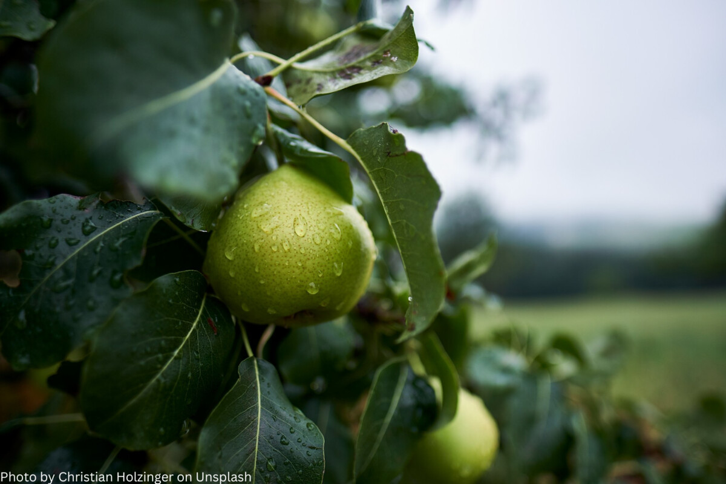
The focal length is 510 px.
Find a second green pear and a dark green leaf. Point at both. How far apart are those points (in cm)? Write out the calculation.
Second green pear: pixel (290, 251), depth ≈ 18.3 cm
Dark green leaf: pixel (407, 217), depth ≈ 18.5 cm
Difference in the image plane ≈ 4.4 cm
Depth difference = 18.5 - 18.3 = 0.2 cm
Distance = √(difference in the image plane² + depth difference²) = √(4.4² + 0.2²) = 4.4 cm
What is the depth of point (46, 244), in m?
0.17
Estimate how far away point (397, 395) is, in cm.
24.2
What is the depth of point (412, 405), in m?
0.24
